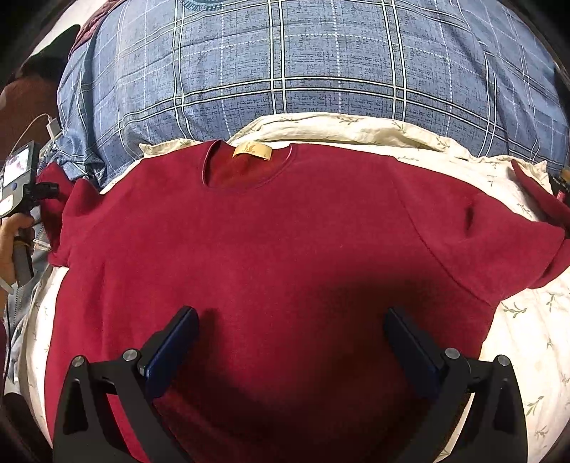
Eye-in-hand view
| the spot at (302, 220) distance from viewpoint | 14.5 cm. |
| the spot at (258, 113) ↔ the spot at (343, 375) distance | 29.0 cm. |
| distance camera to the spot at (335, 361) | 9.9 cm. |
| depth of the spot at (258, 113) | 24.7 cm. |
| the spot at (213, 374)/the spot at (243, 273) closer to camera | The spot at (213, 374). |
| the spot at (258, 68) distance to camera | 20.7 cm. |
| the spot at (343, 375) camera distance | 9.5 cm. |
